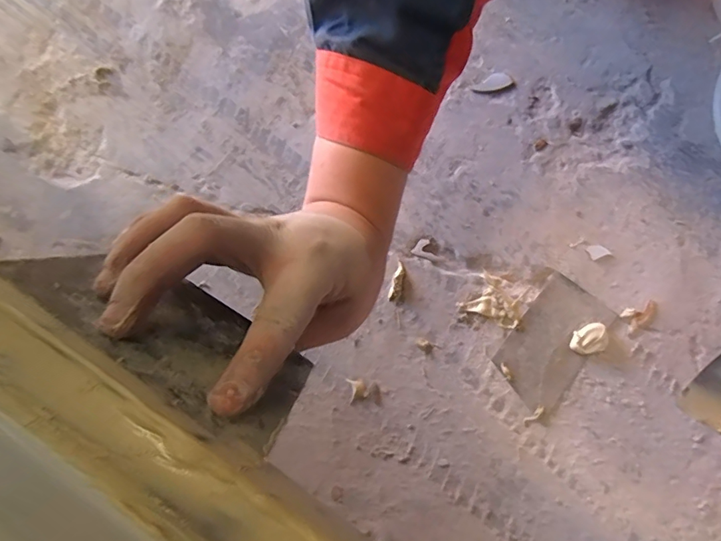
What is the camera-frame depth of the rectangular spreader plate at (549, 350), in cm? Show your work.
Edges: (596, 297), (522, 401)
Real size across the view ≈ 12.5 cm
Size in the image = √((596 - 522)² + (401 - 297)²) = 128 px
Focal length ≈ 480 px
Depth = focal length × real size / size in the image = 480 × 12.5 / 128 = 46.9 cm
